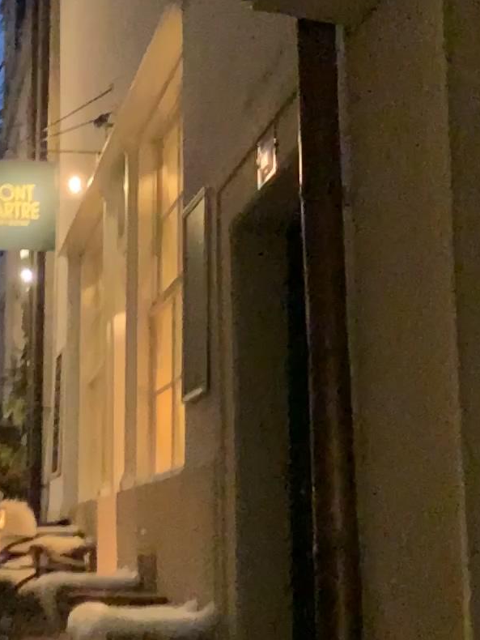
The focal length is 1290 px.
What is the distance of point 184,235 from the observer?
4987 mm

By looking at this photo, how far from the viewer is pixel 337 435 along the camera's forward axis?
3001mm

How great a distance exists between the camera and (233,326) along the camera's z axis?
460 cm

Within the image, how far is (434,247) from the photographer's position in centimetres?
265

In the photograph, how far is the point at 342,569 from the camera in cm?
293

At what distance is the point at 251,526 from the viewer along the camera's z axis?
176 inches

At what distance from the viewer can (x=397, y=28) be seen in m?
2.87
